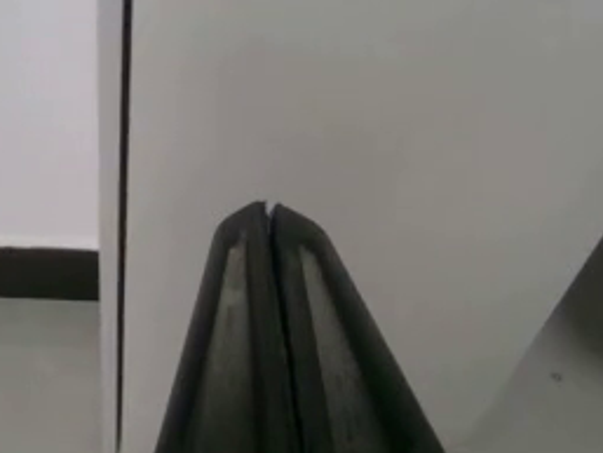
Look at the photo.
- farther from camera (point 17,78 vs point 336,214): point 17,78
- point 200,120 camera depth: 10.6 inches
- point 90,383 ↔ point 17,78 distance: 9.2 inches
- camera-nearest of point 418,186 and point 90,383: point 418,186
